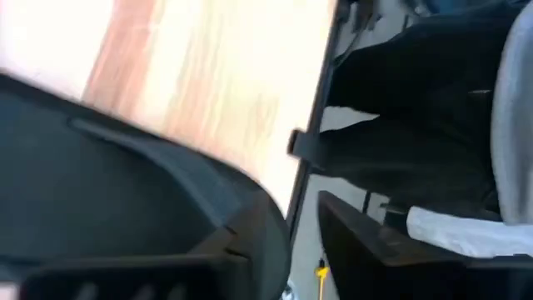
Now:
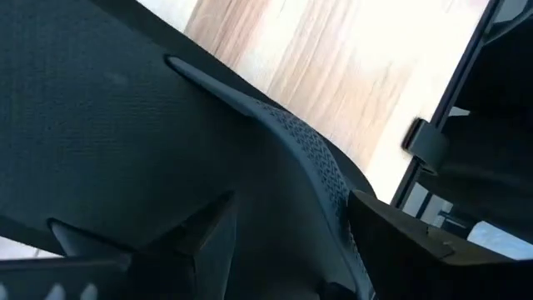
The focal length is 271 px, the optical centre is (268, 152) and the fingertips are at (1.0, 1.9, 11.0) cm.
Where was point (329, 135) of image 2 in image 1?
[222, 156]
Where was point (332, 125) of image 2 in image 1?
[223, 148]
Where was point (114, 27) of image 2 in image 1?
[25, 108]
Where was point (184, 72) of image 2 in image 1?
[83, 130]
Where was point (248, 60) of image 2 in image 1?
[140, 110]
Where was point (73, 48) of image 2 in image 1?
out of view
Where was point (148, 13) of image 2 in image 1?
[50, 96]
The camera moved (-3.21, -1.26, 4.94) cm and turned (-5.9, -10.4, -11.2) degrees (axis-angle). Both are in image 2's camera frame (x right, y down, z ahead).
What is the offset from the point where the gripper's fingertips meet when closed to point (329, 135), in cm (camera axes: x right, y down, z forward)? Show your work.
Match in image 1: (222, 156)
Lens distortion: small
Corrected for the turn = (222, 156) rotated by (5.9, 10.4, 11.2) degrees = (274, 124)
Disparity in x = 274 - 329 = -55 px
Pixels from centre = 274 - 268 = 6 px
Depth = (focal length * move right - pixels from centre * move ahead) / disparity = (271 * (-3.21) - 6 * 4.94) / (-55) = (-869.91 - 29.64) / (-55) = -899.55 / (-55) = 16.4 cm
Right of the camera = (x - centre x) * depth / focal length = (329 - 268) * 16.4 / 271 = 3.7 cm
Down from the camera = (y - centre y) * depth / focal length = (135 - 152) * 16.4 / 271 = -1.0 cm
From the fingertips = (right, down, depth) - fingertips = (3.7, -1.0, 16.4) - (1.0, 1.9, 11.0) = (2.7, -2.9, 5.4) cm
Between the fingers? no
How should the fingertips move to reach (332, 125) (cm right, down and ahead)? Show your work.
Match in image 1: (223, 148)
Lens distortion: small
Corrected for the turn = (223, 148) rotated by (5.9, 10.4, 11.2) degrees = (277, 116)
Disparity in x = 277 - 332 = -55 px
Pixels from centre = 277 - 268 = 9 px
Depth = (focal length * move right - pixels from centre * move ahead) / disparity = (271 * (-3.21) - 9 * 4.94) / (-55) = (-869.91 - 44.46) / (-55) = -914.37 / (-55) = 16.6 cm
Right of the camera = (x - centre x) * depth / focal length = (332 - 268) * 16.6 / 271 = 3.9 cm
Down from the camera = (y - centre y) * depth / focal length = (125 - 152) * 16.6 / 271 = -1.7 cm
From the fingertips = (right, down, depth) - fingertips = (3.9, -1.7, 16.6) - (1.0, 1.9, 11.0) = (2.9, -3.6, 5.6) cm
Between the fingers? no
